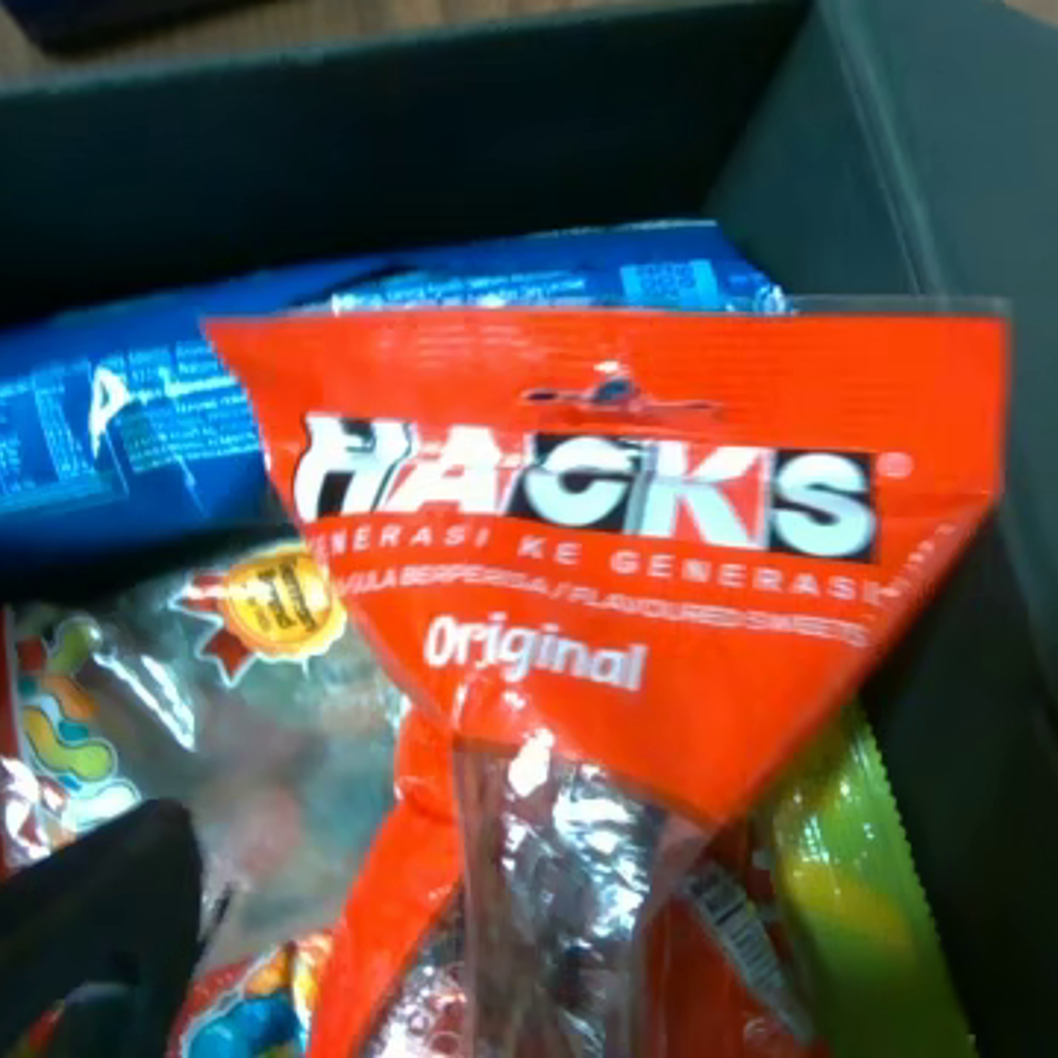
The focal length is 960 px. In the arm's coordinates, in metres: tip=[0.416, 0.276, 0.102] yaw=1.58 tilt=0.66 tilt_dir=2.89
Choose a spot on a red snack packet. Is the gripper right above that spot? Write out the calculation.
Red snack packet: pixel (636, 509)
Going straight down, the gripper lands at: (594, 837)
Offset right in the image ≈ 0.006 m
Offset up in the image ≈ 0.045 m
Image right, in the arm's axes = (cos(yaw), sin(yaw)) = (cos(1.58), sin(1.58)) = (-0.009, 1.000)
Image up, in the arm's axes = (-sin(yaw), cos(yaw)) = (-1.000, -0.009)
Move = offset right × image right + offset up × image up = 0.006 × (-0.009, 1.000) + 0.045 × (-1.000, -0.009) = (-0.045, 0.006) m
Target = tip + move = (0.416, 0.276) + (-0.045, 0.006) = (0.371, 0.282) m
Length of the move = √((-0.045)² + 0.006²) = 0.045 m
Lined up (within 0.02 m)? 0.045 ≥ 0.02, so no
